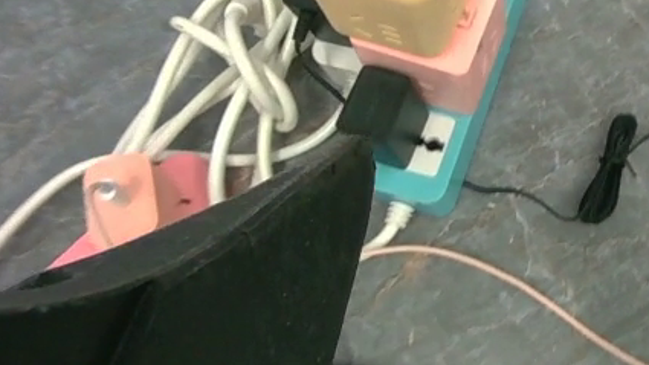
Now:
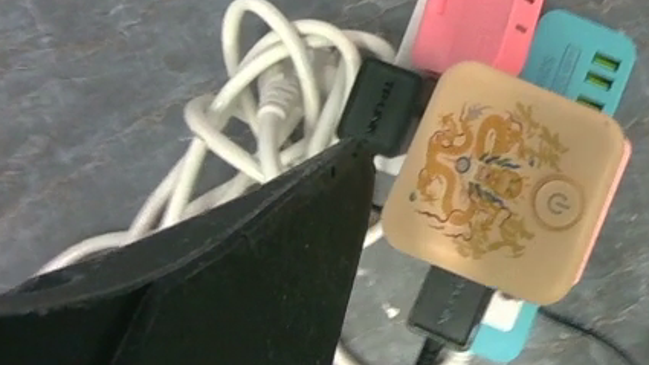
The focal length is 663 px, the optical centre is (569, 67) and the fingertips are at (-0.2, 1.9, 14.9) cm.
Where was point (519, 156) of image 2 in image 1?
out of view
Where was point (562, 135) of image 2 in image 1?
out of view
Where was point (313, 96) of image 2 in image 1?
[271, 9]
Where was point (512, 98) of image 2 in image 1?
out of view
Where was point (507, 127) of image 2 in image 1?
out of view
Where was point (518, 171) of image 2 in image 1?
out of view
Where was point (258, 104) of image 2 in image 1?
[227, 9]
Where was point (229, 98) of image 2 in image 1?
[206, 11]
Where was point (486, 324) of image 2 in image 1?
[413, 170]
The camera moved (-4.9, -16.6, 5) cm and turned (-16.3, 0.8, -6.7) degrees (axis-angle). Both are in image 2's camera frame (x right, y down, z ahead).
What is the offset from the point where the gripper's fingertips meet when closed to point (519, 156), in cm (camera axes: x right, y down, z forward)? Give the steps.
In image 1: out of view, so can't triangulate
Estimated depth: about 18.3 cm
Right of the camera = (x - centre x) * depth / focal length = (519 - 569) * 18.3 / 663 = -1.4 cm
Down from the camera = (y - centre y) * depth / focal length = (156 - 67) * 18.3 / 663 = 2.5 cm
From the fingertips = (right, down, depth) - fingertips = (-1.4, 2.5, 18.3) - (-0.2, 1.9, 14.9) = (-1.2, 0.6, 3.4) cm
Between the fingers? no
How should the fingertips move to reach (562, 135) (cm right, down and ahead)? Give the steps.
In image 1: out of view, so can't triangulate
Estimated depth: about 18.4 cm
Right of the camera = (x - centre x) * depth / focal length = (562 - 569) * 18.4 / 663 = -0.2 cm
Down from the camera = (y - centre y) * depth / focal length = (135 - 67) * 18.4 / 663 = 1.9 cm
From the fingertips = (right, down, depth) - fingertips = (-0.2, 1.9, 18.4) - (-0.2, 1.9, 14.9) = (0.0, 0.0, 3.5) cm
Between the fingers? no
